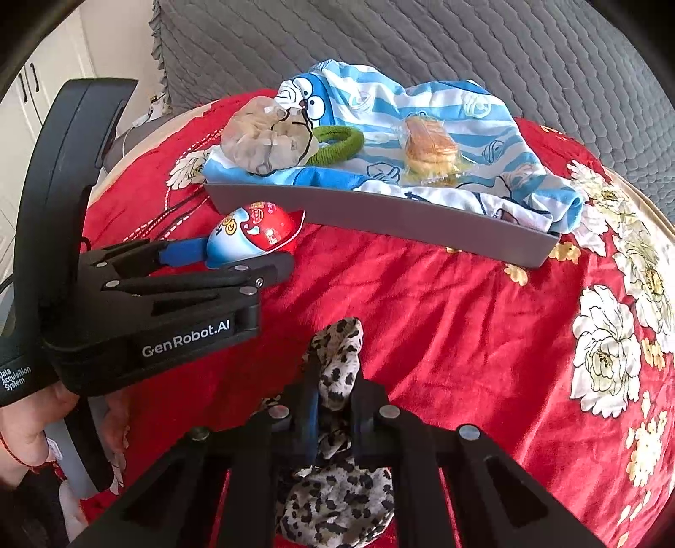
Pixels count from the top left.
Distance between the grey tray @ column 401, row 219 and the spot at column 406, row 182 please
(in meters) roughly 0.068 m
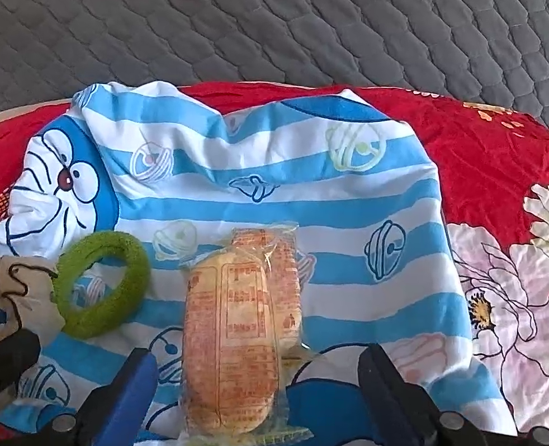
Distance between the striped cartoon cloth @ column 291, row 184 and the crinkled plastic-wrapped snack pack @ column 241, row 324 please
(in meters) roughly 0.130 m
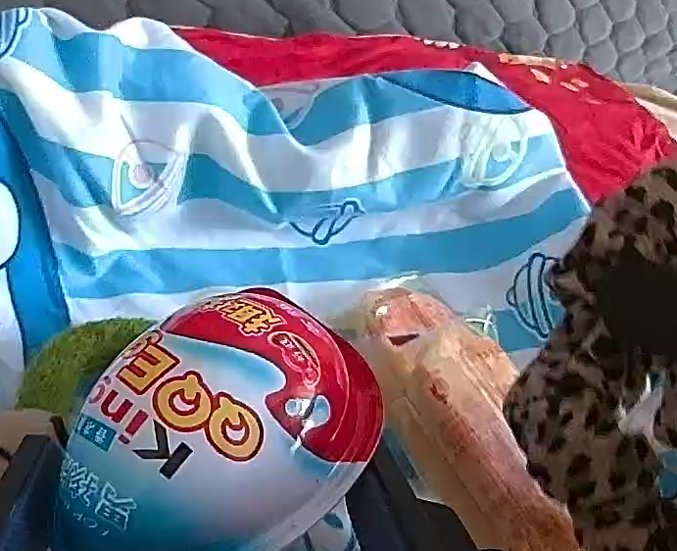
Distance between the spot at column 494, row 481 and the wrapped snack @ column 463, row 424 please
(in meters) roughly 0.019 m
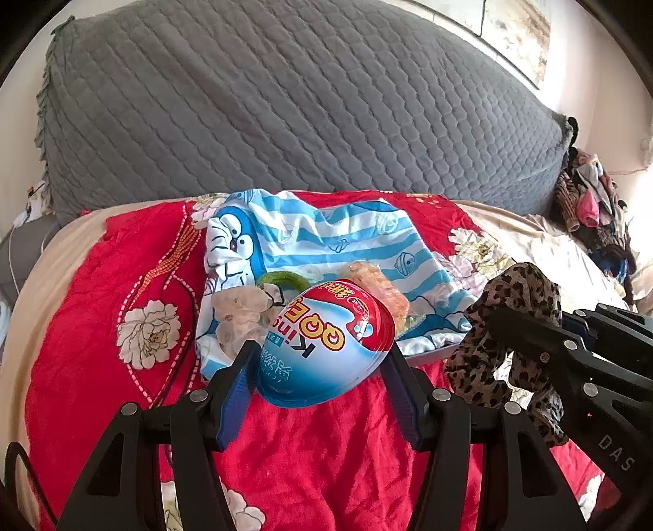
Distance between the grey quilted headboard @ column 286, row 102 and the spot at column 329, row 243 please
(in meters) roughly 0.356 m
